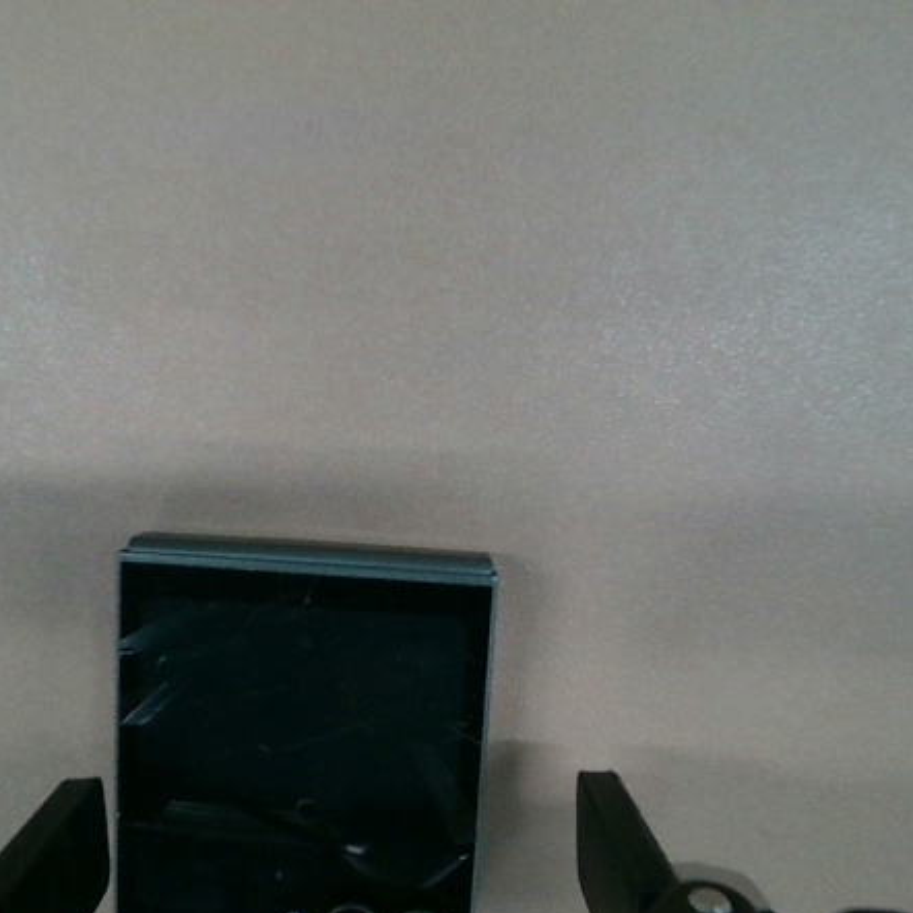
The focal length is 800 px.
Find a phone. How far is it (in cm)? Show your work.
Pixel: (304, 680)
Opposite edges: (119, 745), (482, 767)
Span in pixels = sqrt((482 - 119)**2 + (767 - 745)**2) = 364 px
Actual span ~ 6.8 cm
Depth = focal length * actual span / span in pixels = 800 * 6.8 / 364 = 14.9 cm
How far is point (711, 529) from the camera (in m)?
0.16
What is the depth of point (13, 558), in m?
0.17
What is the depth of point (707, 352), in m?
0.15
